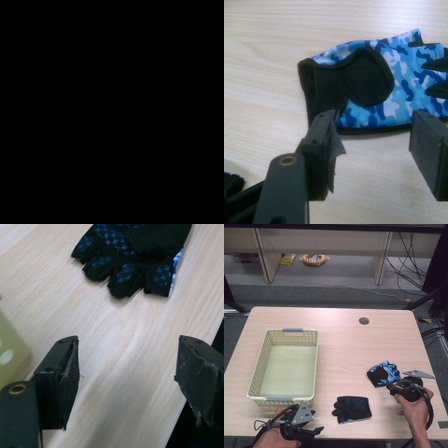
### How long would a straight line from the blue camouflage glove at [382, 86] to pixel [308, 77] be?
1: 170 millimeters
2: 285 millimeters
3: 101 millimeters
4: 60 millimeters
4: 60 millimeters

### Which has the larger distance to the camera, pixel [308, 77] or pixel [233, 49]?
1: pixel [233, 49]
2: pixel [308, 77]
1: pixel [233, 49]

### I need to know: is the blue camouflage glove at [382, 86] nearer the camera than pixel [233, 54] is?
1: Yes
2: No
1: Yes

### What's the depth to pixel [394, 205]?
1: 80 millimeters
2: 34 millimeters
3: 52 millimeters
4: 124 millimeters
4: 124 millimeters

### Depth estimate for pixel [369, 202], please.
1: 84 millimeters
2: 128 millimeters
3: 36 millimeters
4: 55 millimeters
2: 128 millimeters

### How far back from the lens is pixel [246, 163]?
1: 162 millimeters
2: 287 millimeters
1: 162 millimeters

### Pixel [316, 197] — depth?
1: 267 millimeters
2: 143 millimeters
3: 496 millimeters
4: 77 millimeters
4: 77 millimeters

